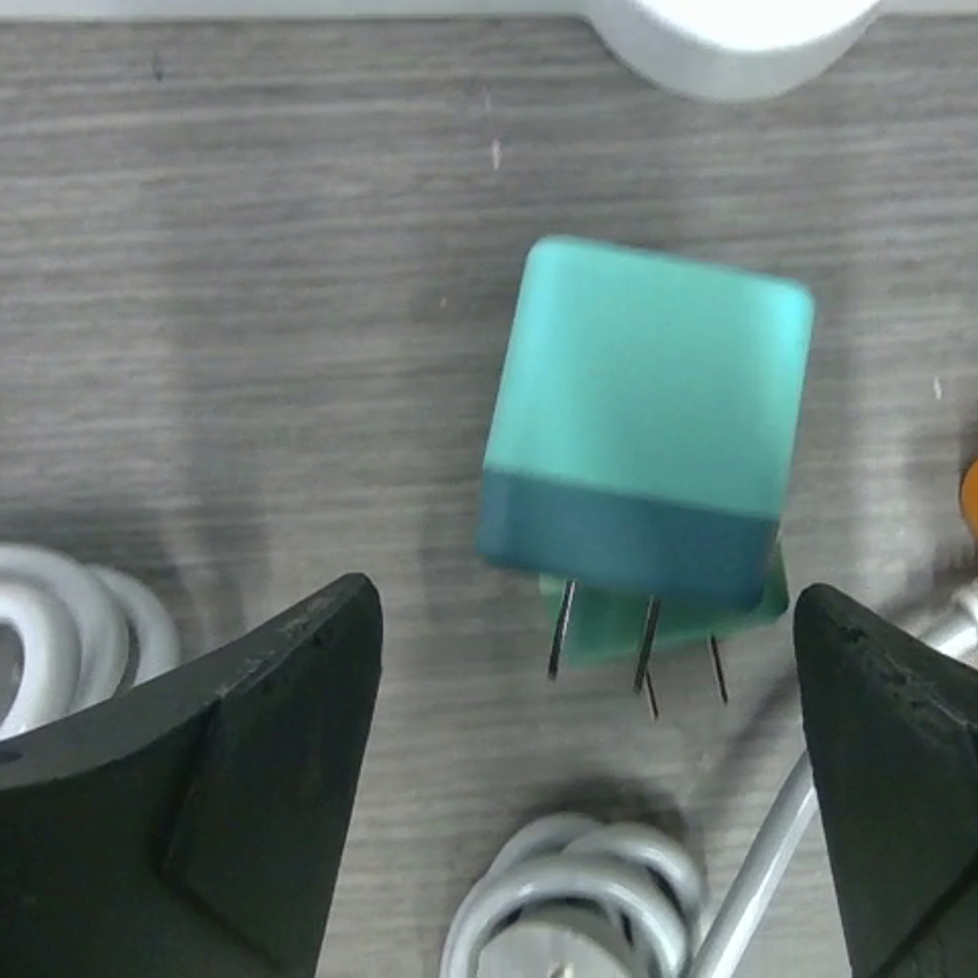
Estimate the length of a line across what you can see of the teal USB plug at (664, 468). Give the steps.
True span ≈ 4.0 cm
Opposite edges: (487, 450), (787, 481)
Span in the image = √((787 − 487)² + (481 − 450)²) = 302 px
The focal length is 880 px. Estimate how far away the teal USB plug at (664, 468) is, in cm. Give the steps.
Distance = focal length × true span / span in the image = 880 × 4.0 / 302 = 11.7 cm
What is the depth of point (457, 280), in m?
0.164
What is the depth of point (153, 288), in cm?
16.4
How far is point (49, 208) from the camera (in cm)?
16.1
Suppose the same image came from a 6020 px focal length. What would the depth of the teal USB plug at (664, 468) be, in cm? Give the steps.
Distance = focal length × true span / span in the image = 6020 × 4.0 / 302 = 79.7 cm
